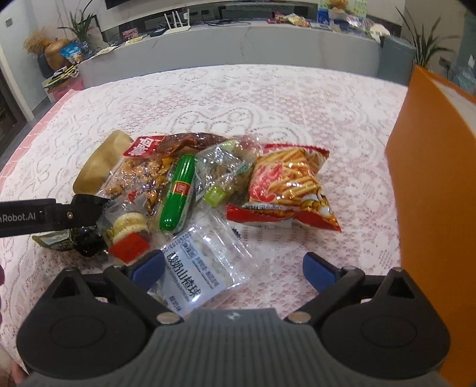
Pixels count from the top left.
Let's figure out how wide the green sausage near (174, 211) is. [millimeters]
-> 21 millimeters
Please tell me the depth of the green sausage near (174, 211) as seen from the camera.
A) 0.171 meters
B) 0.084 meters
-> A
